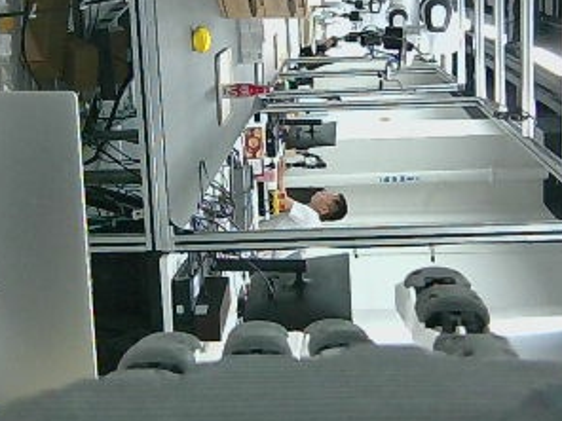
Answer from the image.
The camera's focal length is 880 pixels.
The spot at pixel (46,128) lies at roughly 31.3 in from the camera.
From where the picture was taken, the spot at pixel (245,414) is about 3.6 in away.
The spot at pixel (14,183) has a depth from the camera of 32.4 in.
